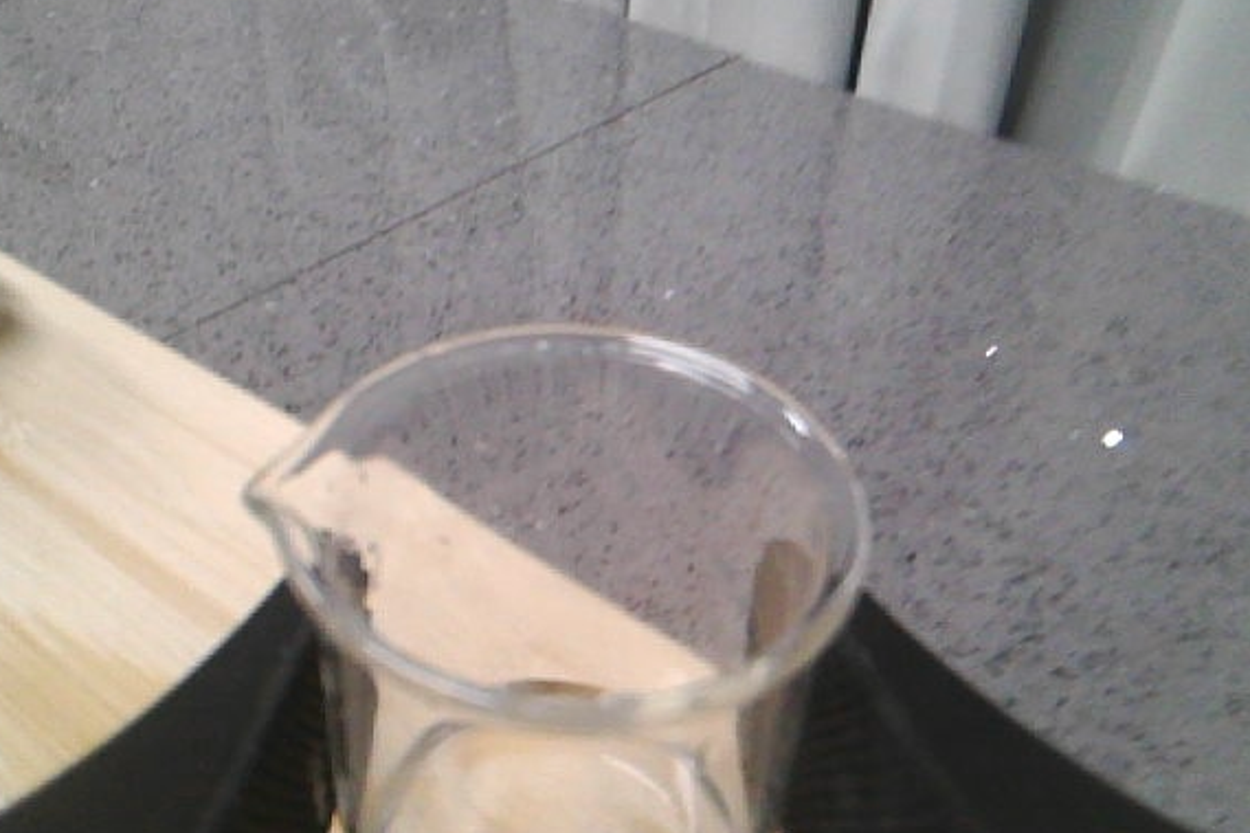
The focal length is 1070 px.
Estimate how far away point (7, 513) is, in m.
0.218
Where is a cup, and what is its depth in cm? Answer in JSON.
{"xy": [528, 576], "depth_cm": 15.2}
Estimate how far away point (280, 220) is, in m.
0.354
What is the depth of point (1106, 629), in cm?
23.1
